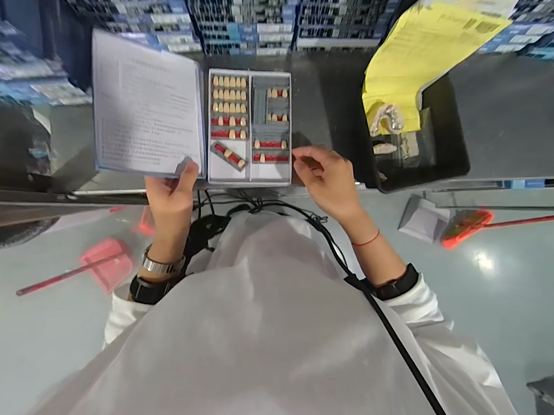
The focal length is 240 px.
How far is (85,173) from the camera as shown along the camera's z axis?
0.381 meters

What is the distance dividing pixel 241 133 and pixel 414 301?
356 millimetres

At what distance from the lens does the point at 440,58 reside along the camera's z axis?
341 mm

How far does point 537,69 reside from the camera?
462 millimetres

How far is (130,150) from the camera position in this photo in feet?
1.079

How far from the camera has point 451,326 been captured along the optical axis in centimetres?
32.7

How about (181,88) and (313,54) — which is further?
(313,54)

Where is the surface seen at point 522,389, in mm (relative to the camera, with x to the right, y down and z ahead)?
(1622, 1202, 1599)

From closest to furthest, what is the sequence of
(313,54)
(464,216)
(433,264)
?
(313,54)
(464,216)
(433,264)

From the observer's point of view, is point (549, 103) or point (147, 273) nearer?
point (147, 273)

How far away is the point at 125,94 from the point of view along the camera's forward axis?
33.3 centimetres

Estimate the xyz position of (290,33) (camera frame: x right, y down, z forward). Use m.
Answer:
(0.021, -0.268, 0.371)

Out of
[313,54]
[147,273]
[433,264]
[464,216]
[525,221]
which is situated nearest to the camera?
[147,273]

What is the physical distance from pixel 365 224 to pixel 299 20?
313 mm

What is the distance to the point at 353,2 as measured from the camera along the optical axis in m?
0.328

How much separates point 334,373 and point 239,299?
9.7 cm

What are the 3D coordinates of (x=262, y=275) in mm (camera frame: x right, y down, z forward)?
(-15, 74, 262)

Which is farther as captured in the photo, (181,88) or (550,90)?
(550,90)

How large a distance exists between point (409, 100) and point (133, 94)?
44.2cm

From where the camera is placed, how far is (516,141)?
0.452 metres

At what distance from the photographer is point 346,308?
23.6 cm

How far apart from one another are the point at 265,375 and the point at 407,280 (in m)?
0.246

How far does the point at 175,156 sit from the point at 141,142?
0.158ft
